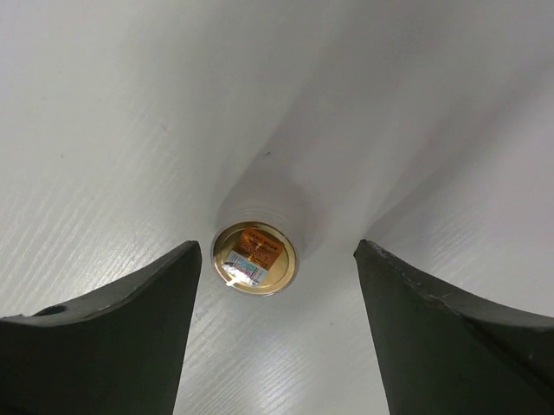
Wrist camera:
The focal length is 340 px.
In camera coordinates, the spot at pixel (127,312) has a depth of 80 mm.
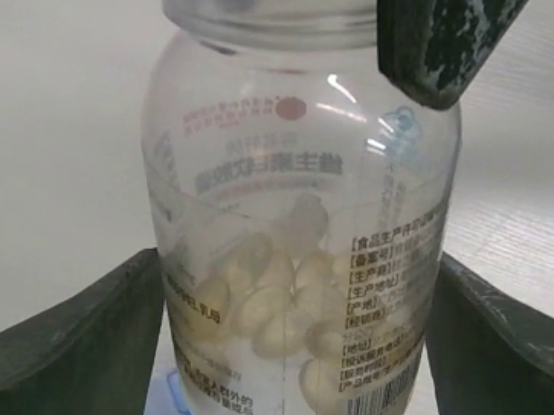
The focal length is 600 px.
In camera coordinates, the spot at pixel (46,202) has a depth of 426 mm.
